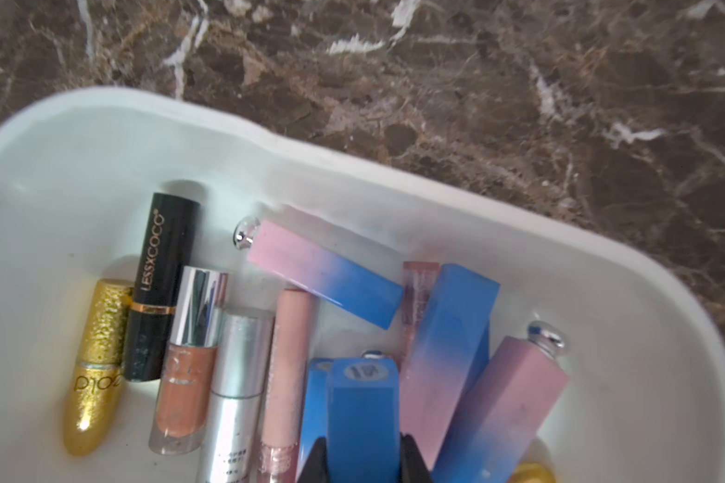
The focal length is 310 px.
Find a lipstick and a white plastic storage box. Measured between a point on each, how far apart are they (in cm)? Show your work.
Lipstick: at (170, 231), depth ≈ 14.0 cm
White plastic storage box: at (40, 225), depth ≈ 11.5 cm
Gap across the image ≈ 3.3 cm
Depth gap = 14.0 - 11.5 = 2.5 cm
Straight-line distance = √(gap across the image² + depth gap²) = √(3.3² + 2.5²) = 4.1 cm
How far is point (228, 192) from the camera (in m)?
0.153
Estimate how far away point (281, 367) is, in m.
0.140
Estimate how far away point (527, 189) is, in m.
0.160
